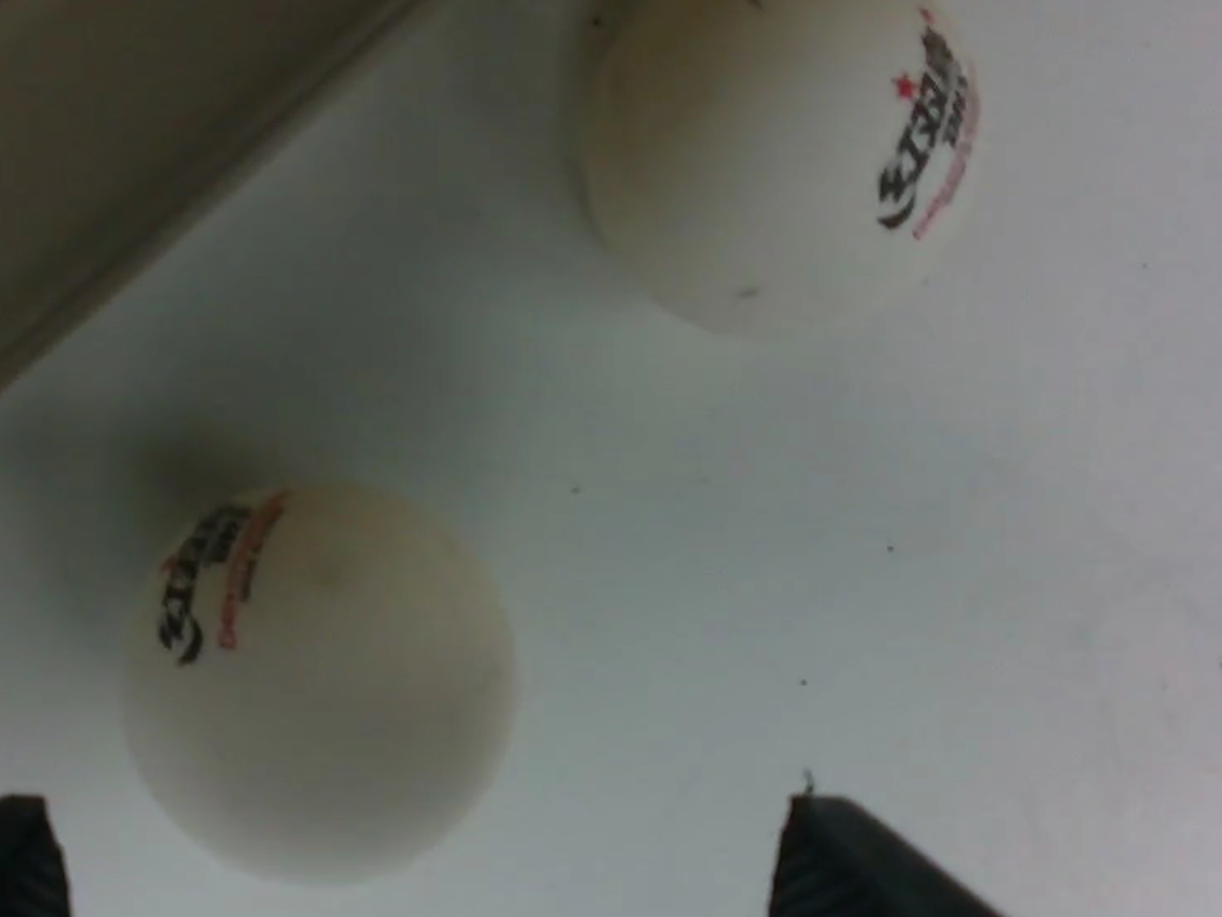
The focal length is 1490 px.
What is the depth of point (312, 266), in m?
0.172
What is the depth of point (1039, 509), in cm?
18.3
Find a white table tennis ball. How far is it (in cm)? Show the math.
Position in the image: (322, 656)
Opposite edges: (321, 486), (321, 883)
Apparent size = 883 − 486 = 397 px
Real size ≈ 3.7 cm
Depth = focal length × real size / apparent size = 1490 × 3.7 / 397 = 13.9 cm
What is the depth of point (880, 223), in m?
0.142
